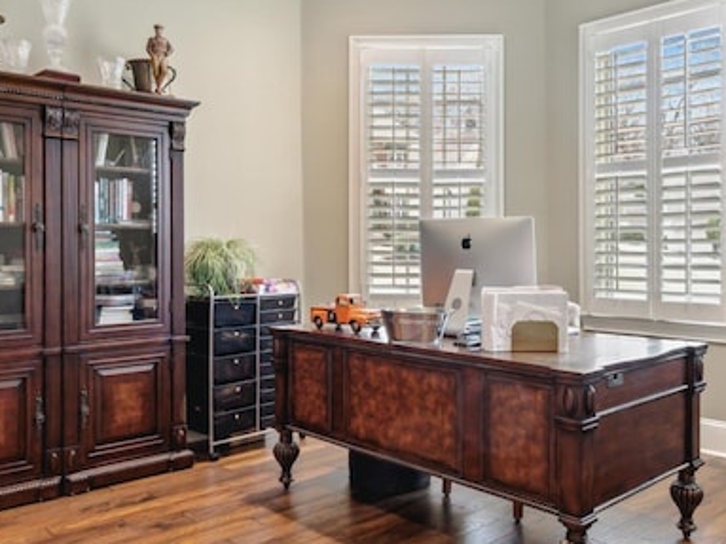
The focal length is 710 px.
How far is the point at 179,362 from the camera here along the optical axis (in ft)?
13.1

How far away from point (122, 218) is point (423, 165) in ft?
6.74

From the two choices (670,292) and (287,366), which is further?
(670,292)

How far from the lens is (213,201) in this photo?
4660mm

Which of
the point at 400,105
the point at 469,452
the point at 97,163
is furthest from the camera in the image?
the point at 400,105

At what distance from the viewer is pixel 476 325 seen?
307cm

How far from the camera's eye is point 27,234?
11.5 feet

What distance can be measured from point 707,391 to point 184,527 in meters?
2.96

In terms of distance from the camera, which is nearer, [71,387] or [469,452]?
[469,452]

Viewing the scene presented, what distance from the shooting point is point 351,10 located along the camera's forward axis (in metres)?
4.99

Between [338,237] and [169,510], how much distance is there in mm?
2272

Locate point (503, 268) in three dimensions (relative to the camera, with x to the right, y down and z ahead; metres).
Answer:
(0.61, -0.02, 3.07)

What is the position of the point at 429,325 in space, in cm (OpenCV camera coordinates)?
(27, 21, 290)

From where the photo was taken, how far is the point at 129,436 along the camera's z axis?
12.6ft

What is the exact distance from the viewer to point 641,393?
2525mm

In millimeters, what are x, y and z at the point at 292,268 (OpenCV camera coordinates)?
(-487, -30, 5072)

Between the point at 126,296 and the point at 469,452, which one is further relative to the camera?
the point at 126,296

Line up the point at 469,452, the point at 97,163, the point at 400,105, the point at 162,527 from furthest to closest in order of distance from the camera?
the point at 400,105, the point at 97,163, the point at 162,527, the point at 469,452

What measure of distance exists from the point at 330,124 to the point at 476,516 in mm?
2953

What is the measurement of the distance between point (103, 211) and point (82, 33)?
1092mm

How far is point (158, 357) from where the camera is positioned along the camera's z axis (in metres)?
3.93

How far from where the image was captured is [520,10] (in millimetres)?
4804

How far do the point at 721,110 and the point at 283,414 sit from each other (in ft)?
9.62
